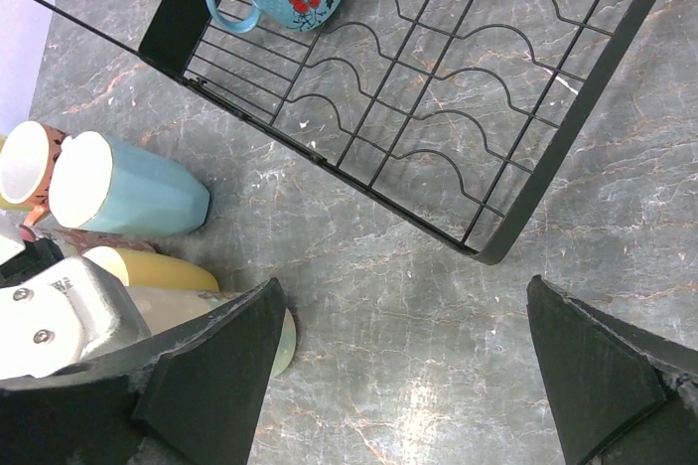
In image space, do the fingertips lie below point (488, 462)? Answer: no
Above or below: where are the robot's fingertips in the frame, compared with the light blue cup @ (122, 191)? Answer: below
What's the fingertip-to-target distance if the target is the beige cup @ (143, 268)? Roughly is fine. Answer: 11 inches
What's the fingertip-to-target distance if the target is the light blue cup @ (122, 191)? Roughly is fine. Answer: 12 inches
